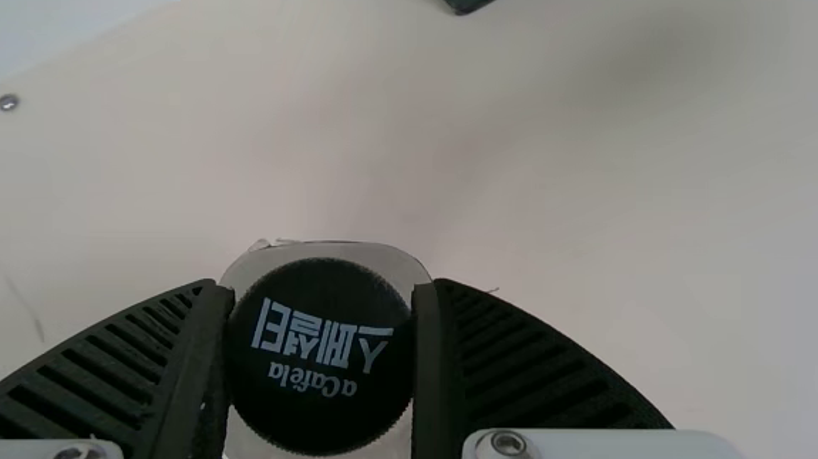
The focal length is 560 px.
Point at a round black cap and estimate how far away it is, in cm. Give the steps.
Location: (320, 333)
Endpoints: (319, 259), (319, 454)
Span in the image = 454 - 259 = 195 px
True span ≈ 3.8 cm
Distance from the camera = focal length * true span / span in the image = 560 * 3.8 / 195 = 10.9 cm
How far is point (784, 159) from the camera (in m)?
0.379
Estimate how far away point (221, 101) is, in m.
0.397
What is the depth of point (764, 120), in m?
0.390
